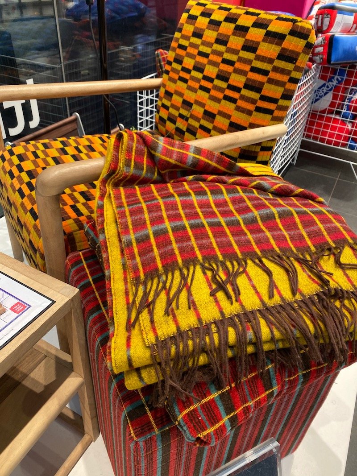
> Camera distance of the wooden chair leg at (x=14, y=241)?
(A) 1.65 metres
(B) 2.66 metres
A
